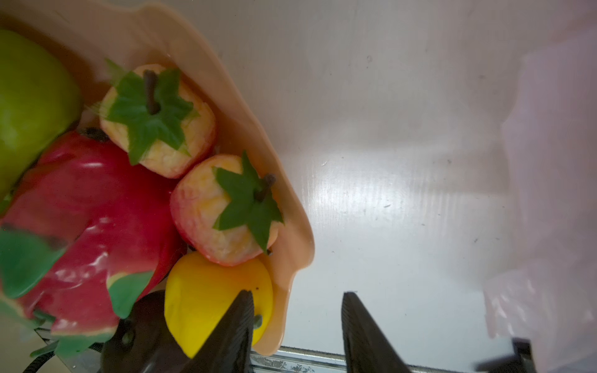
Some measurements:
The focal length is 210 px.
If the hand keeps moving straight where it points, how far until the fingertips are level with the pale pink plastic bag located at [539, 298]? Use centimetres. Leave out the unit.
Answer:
4.8
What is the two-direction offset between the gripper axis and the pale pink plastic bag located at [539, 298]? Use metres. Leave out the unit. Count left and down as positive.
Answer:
(-0.195, 0.063)
